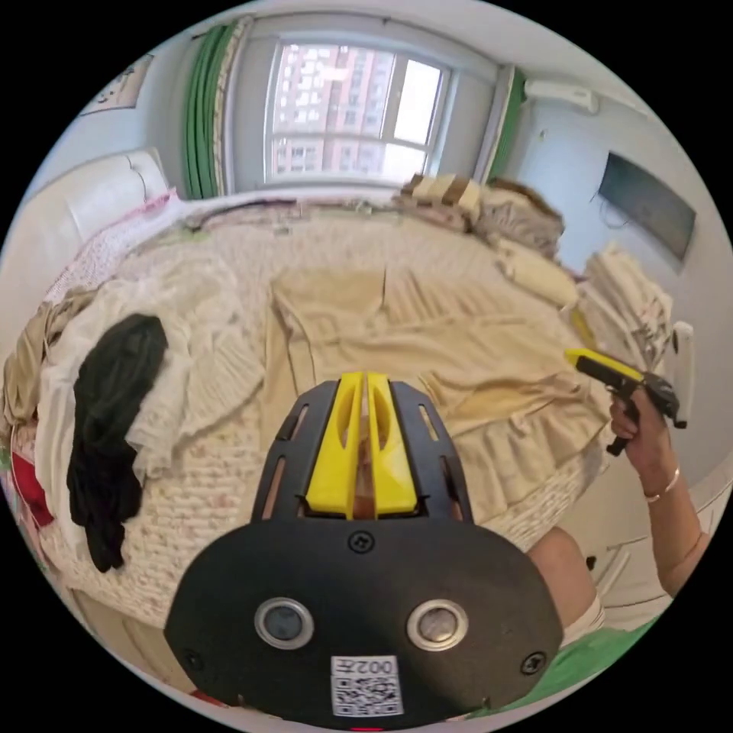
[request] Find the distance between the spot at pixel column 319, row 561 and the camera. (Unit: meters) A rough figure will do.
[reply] It's about 0.04 m away.
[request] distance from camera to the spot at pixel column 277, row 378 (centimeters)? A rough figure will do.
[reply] I'd estimate 23 cm.
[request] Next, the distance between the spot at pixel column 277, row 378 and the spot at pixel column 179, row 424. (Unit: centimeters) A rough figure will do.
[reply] approx 11 cm
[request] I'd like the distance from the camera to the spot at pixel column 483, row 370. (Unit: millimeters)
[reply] Depth: 272 mm.
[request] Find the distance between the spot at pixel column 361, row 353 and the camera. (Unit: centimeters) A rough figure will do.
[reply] I'd estimate 25 cm.
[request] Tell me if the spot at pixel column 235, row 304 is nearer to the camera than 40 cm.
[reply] yes
